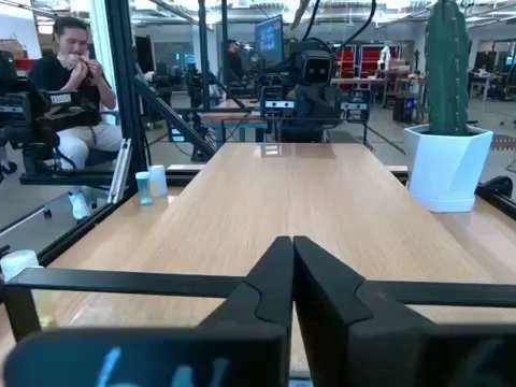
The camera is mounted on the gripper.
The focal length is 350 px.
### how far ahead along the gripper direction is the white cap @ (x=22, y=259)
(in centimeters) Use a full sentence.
For the fingertips to be even with the white cap @ (x=22, y=259), the arm must advance 22.1 centimeters.

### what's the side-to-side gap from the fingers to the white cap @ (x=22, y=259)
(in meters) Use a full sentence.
The lateral shift required before the jaws line up with the white cap @ (x=22, y=259) is 0.269 meters to the left.

